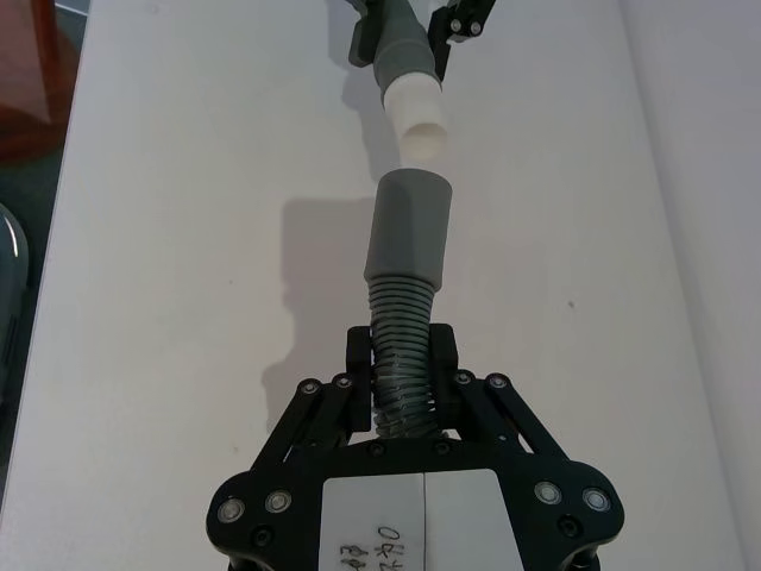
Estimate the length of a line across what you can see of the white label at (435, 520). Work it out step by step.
Real size ≈ 4.0 cm
Edges: (321, 520), (509, 520)
Apparent size = 509 − 321 = 188 px
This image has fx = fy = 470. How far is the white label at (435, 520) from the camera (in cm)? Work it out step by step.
Distance = focal length × real size / apparent size = 470 × 4.0 / 188 = 10.0 cm
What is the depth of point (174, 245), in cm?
21.4
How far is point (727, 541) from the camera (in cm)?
33.5
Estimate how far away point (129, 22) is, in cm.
24.3
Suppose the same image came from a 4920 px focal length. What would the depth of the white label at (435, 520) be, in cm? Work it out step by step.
Distance = focal length × real size / apparent size = 4920 × 4.0 / 188 = 104.7 cm
